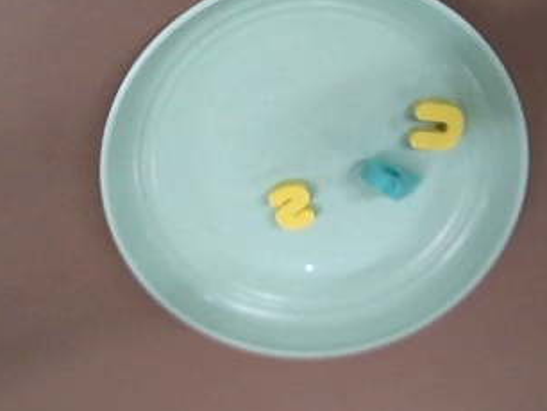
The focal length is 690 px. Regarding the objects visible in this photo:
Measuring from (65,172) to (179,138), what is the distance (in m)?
0.061

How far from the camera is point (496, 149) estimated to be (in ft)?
1.061

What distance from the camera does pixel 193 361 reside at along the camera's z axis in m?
0.402

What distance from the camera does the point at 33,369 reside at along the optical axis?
402 millimetres

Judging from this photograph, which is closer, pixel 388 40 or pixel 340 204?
pixel 388 40

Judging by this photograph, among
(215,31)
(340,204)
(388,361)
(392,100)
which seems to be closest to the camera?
(215,31)

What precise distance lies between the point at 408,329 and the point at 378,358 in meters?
0.051

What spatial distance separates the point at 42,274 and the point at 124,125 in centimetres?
10.9

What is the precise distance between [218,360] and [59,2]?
0.693 ft

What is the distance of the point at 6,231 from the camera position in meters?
0.360

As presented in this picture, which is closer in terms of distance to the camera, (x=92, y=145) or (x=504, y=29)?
(x=504, y=29)

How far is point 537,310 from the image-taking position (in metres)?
0.389

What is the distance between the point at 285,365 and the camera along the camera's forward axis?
404 millimetres

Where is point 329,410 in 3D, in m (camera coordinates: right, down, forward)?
(0.035, 0.125, 0.421)

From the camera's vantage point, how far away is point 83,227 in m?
0.359

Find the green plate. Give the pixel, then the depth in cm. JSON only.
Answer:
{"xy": [217, 120], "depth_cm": 32.7}

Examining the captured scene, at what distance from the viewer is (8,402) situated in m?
0.414

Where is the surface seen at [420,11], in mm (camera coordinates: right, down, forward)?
(63, -83, 292)
